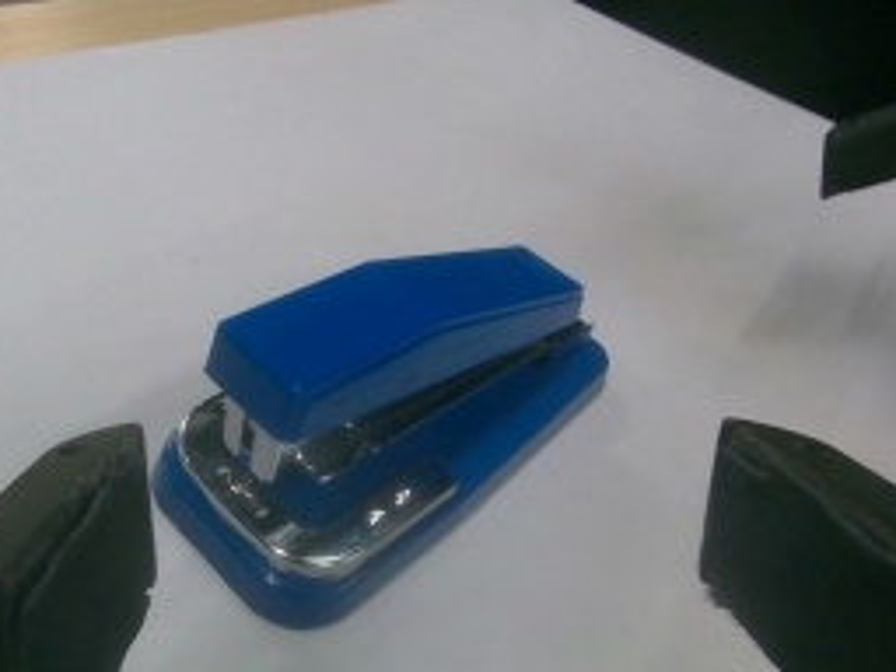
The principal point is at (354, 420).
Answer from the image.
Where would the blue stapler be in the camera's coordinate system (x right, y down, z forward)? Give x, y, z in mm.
(9, -9, 152)
